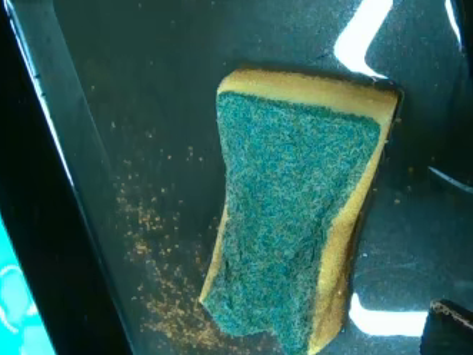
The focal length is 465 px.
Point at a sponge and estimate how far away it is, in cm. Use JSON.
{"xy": [294, 219], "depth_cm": 14.8}
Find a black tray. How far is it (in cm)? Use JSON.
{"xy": [73, 83], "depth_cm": 20.4}
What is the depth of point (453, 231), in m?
0.15
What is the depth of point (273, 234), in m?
0.15
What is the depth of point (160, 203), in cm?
20.3
